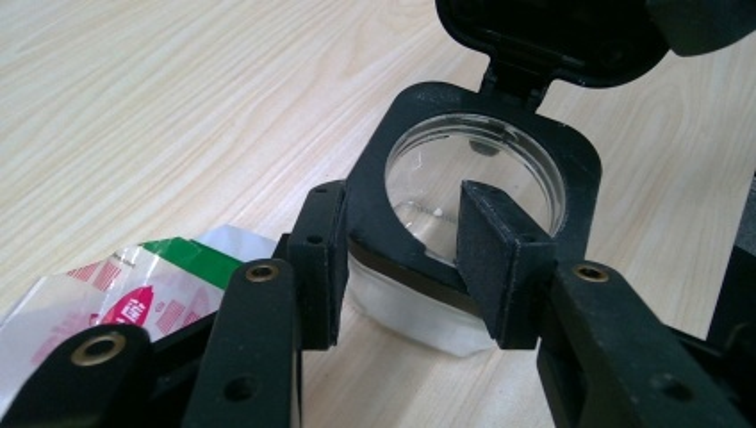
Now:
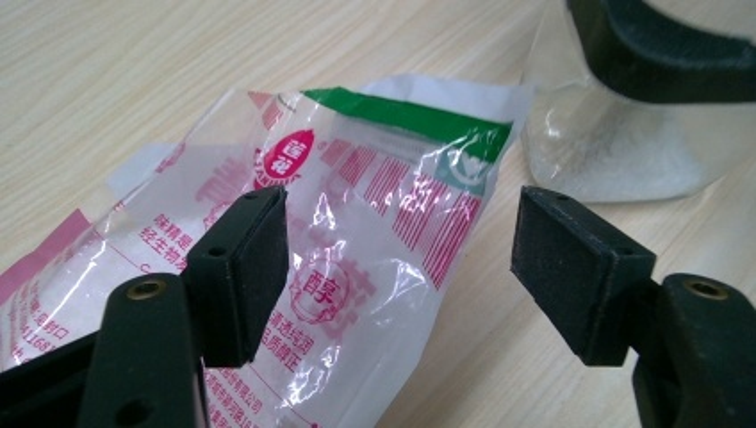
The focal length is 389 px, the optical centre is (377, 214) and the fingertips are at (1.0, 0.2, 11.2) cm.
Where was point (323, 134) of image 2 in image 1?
[161, 293]
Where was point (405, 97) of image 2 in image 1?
[236, 253]
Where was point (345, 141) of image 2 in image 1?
[180, 303]
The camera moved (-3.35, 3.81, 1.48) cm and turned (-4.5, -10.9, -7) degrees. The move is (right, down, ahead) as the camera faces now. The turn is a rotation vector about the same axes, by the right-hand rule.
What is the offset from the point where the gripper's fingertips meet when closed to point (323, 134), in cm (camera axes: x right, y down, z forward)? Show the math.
Match in image 1: (161, 293)
Lens distortion: small
With the camera's turn undone = (161, 293) rotated by (4.5, 10.9, 7) degrees = (246, 236)
Shift in y = 236 - 134 = 102 px
Pixels from centre = 236 - 214 = 22 px
Depth = (focal length * move down - pixels from centre * move ahead) / shift = (389 * 3.81 - 22 * 1.48) / 102 = (1482.09 - 32.56) / 102 = 1449.53 / 102 = 14.2 cm
Right of the camera = (x - centre x) * depth / focal length = (323 - 377) * 14.2 / 389 = -2.0 cm
Down from the camera = (y - centre y) * depth / focal length = (134 - 214) * 14.2 / 389 = -2.9 cm
Offset = (right, down, depth) - fingertips = (-2.0, -2.9, 14.2) - (1.0, 0.2, 11.2) = (-3.0, -3.1, 3.0) cm
Between the fingers? no
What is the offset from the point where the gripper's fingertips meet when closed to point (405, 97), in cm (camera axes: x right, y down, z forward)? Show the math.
Match in image 1: (236, 253)
Lens distortion: small
With the camera's turn undone = (236, 253) rotated by (4.5, 10.9, 7) degrees = (314, 209)
Shift in y = 209 - 97 = 112 px
Pixels from centre = 209 - 214 = -5 px
Depth = (focal length * move down - pixels from centre * move ahead) / shift = (389 * 3.81 - (-5) * 1.48) / 112 = (1482.09 - (-7.4)) / 112 = 1489.49 / 112 = 13.3 cm
Right of the camera = (x - centre x) * depth / focal length = (405 - 377) * 13.3 / 389 = 1.0 cm
Down from the camera = (y - centre y) * depth / focal length = (97 - 214) * 13.3 / 389 = -4.0 cm
Offset = (right, down, depth) - fingertips = (1.0, -4.0, 13.3) - (1.0, 0.2, 11.2) = (0.0, -4.2, 2.1) cm
Between the fingers? no
